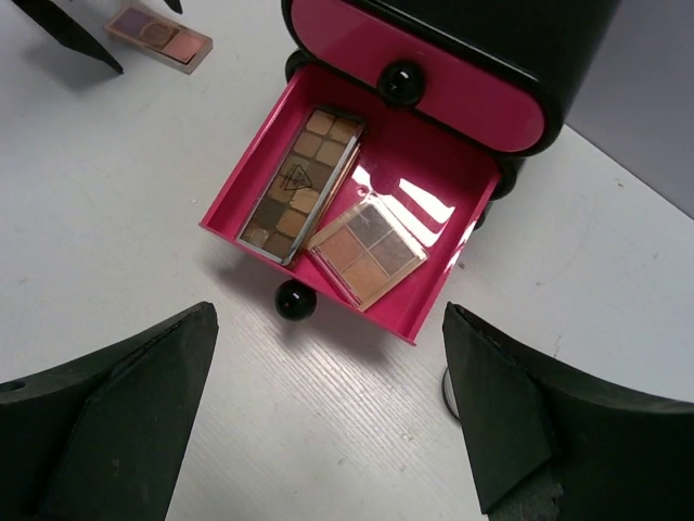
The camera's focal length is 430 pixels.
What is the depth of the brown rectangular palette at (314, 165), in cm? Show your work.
Real size ≈ 12.7 cm
Edge pixels: (262, 254), (345, 114)
Apparent size = √((345 − 262)² + (254 − 114)²) = 163 px
Depth = focal length × real size / apparent size = 430 × 12.7 / 163 = 33.5 cm
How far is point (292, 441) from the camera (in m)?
0.324
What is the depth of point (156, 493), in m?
0.105
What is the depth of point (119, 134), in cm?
40.7
